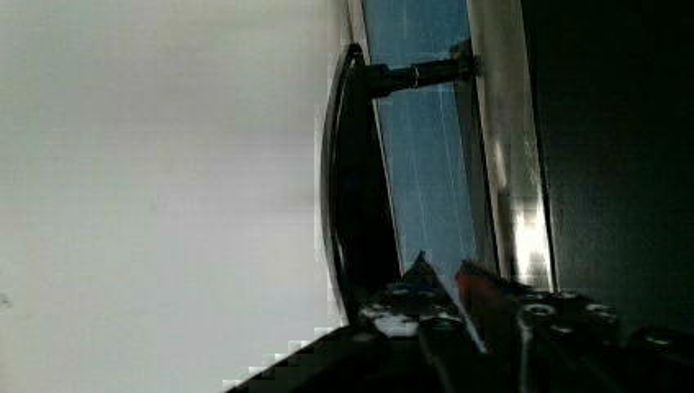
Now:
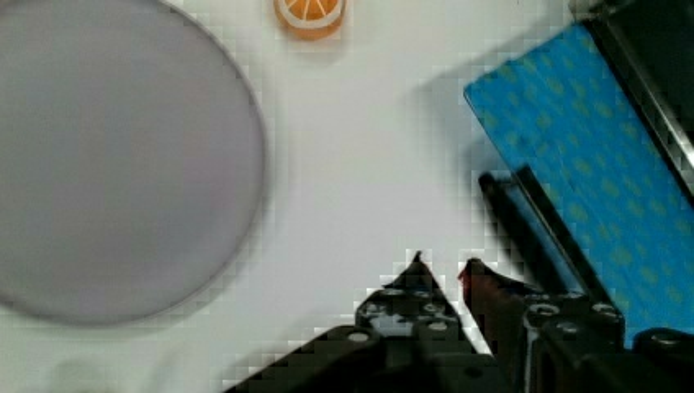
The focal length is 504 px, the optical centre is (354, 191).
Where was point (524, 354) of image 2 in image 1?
on the gripper
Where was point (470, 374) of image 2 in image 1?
on the gripper
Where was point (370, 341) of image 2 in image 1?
on the gripper
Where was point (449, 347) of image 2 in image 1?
on the gripper
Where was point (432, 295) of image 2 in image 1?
on the gripper
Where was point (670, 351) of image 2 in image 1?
on the gripper
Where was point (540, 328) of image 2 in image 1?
on the gripper
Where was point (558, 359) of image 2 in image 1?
on the gripper
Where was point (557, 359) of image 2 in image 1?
on the gripper
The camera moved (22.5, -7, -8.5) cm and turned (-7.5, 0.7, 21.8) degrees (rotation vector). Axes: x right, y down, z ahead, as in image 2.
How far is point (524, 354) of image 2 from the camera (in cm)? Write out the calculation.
In image 1: it moves with the camera, so can't triangulate
Estimated depth ≈ 12.4 cm
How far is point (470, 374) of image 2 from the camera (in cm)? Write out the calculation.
In image 1: it moves with the camera, so can't triangulate
Estimated depth ≈ 8.2 cm
